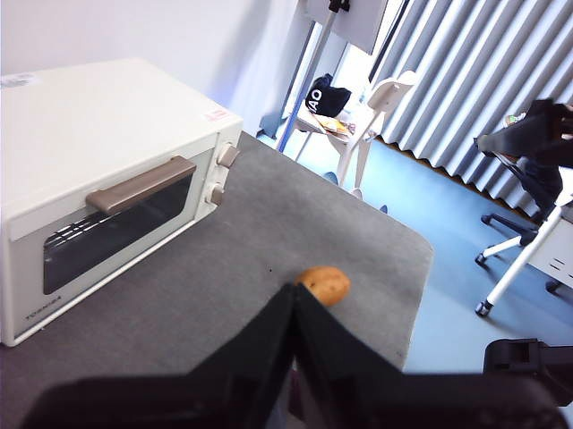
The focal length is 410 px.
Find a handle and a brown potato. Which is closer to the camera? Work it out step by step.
Handle: at (116, 198), depth ≈ 39.4 cm
Brown potato: at (327, 281), depth ≈ 61.3 cm
Comparison: 39.4 < 61.3
Answer: handle
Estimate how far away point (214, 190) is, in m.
0.64
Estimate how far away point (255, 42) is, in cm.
134.2
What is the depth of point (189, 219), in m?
0.63
